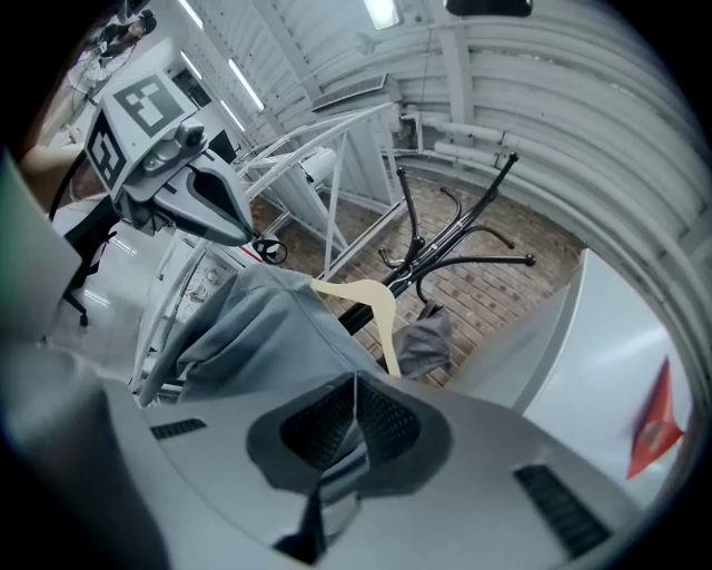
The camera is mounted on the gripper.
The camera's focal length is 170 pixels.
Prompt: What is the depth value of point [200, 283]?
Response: 895 mm

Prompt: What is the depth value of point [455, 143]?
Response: 952 mm

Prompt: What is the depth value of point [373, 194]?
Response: 1093 mm

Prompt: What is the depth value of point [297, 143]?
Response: 1113 mm

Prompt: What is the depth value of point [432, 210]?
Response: 1048 mm

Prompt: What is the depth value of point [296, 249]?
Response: 1293 mm

